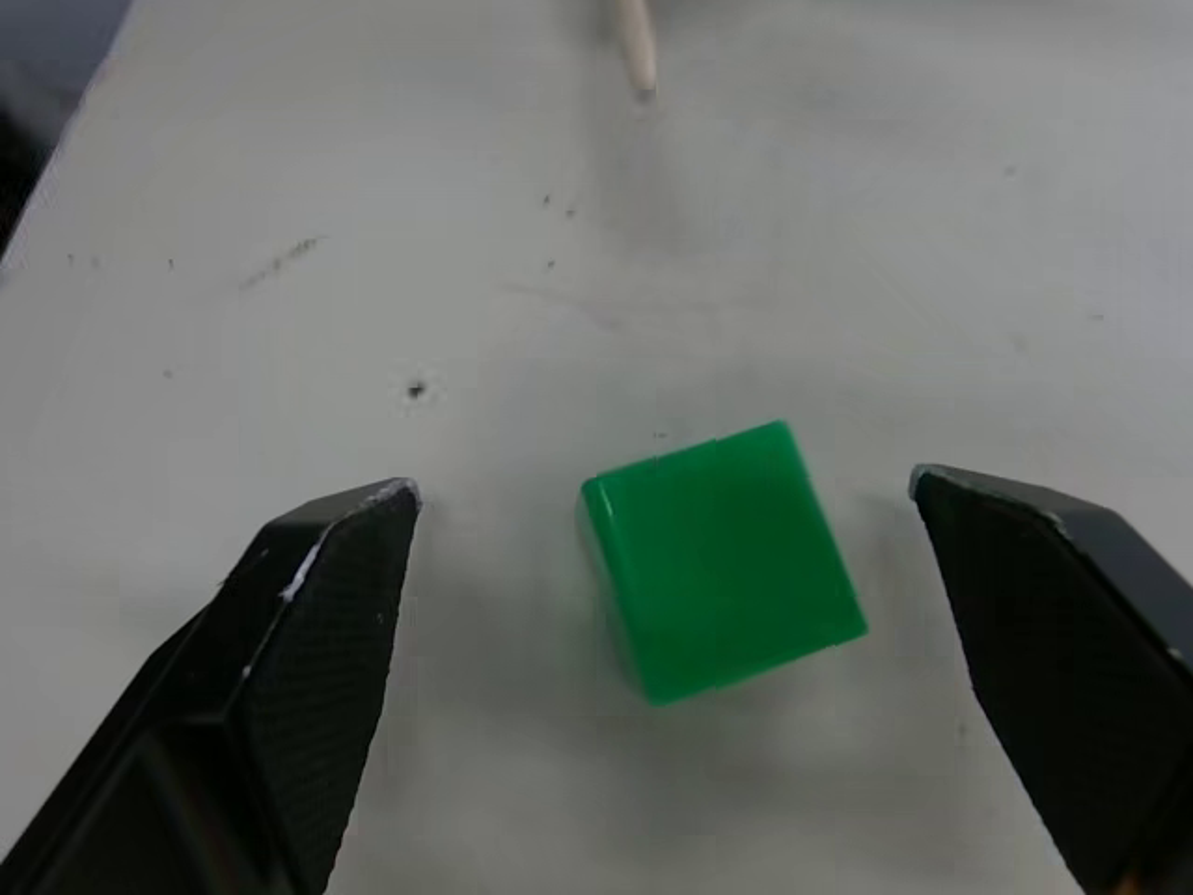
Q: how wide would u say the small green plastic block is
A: Around 29 millimetres across.
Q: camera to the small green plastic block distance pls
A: 90 millimetres, roughly.
